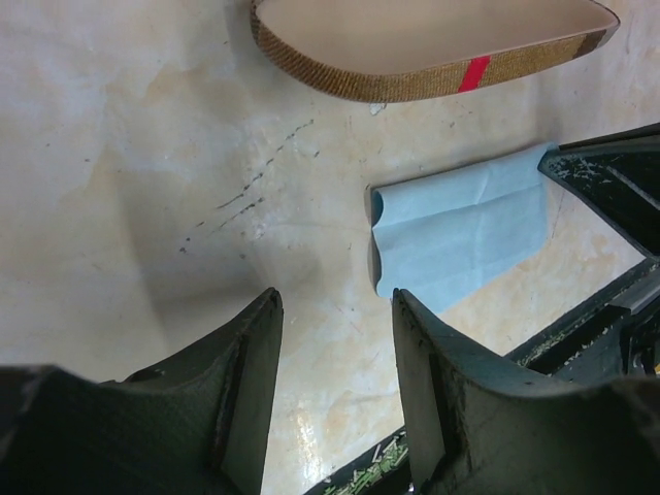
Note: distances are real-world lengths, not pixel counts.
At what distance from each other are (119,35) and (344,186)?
0.091m

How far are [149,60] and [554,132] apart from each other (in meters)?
0.231

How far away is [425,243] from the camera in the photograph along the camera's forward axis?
0.643 feet

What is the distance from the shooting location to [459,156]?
0.664 feet

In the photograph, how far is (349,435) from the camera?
7.64 inches

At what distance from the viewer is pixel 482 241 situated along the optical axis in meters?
0.223

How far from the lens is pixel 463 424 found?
65 millimetres

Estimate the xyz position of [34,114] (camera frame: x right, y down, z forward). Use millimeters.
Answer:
(-80, -35, 106)

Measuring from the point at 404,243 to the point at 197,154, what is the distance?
0.100m

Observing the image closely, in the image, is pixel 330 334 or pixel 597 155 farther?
pixel 597 155

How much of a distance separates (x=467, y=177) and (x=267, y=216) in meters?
0.110

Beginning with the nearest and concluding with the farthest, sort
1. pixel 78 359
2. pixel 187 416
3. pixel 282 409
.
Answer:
pixel 187 416 → pixel 78 359 → pixel 282 409

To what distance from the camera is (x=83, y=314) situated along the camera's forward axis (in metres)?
0.121

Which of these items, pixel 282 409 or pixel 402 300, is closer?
pixel 402 300

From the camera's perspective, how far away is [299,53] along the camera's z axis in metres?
0.103

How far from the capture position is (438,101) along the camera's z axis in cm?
18.8

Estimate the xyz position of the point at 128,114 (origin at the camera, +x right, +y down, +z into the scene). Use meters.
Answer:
(-0.061, -0.039, 0.118)

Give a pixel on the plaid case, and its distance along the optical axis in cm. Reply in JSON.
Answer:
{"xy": [433, 52], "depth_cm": 11.7}
